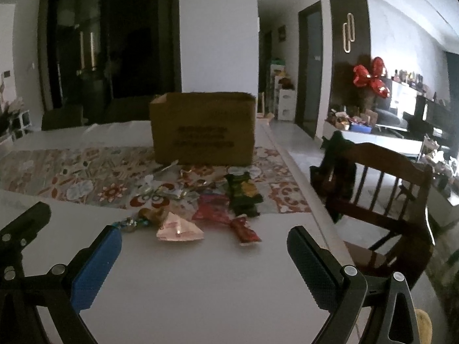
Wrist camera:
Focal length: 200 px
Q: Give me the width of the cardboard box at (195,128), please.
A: About 22.7 centimetres, judging by the image.
